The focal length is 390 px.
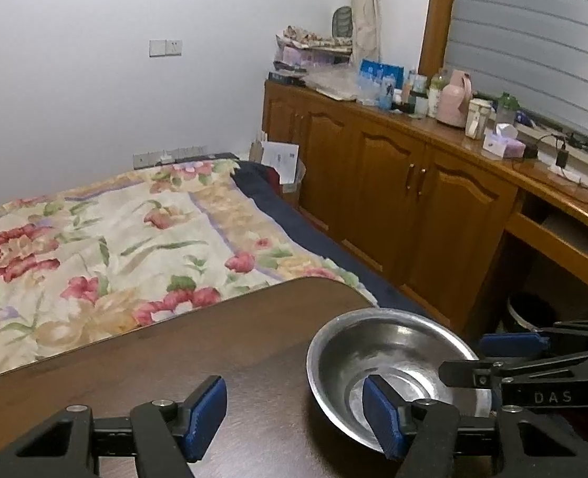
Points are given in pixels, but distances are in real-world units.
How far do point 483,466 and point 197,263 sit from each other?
760 mm

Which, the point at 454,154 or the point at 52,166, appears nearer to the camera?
the point at 454,154

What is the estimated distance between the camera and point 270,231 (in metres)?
1.041

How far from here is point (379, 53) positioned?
1.867m

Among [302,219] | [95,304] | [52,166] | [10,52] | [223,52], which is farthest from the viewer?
[223,52]

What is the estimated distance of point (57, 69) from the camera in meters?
1.488

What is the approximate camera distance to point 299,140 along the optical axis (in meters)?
1.963

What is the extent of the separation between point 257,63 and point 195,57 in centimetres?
36.2

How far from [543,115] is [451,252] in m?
0.738

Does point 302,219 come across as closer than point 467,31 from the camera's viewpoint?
Yes

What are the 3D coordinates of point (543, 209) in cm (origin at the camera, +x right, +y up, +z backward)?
(79.2, 12.1, -107.5)

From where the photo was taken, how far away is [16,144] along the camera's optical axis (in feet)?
4.972

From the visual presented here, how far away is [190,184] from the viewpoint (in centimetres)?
124.2

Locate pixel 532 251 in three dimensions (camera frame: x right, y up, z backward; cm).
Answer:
(87.4, -1.9, -125.8)

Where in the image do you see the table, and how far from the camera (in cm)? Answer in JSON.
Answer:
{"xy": [137, 376], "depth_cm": 26.4}

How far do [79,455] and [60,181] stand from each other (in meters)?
2.061

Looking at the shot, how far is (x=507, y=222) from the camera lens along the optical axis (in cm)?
109.9

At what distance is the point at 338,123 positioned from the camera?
168.8 cm
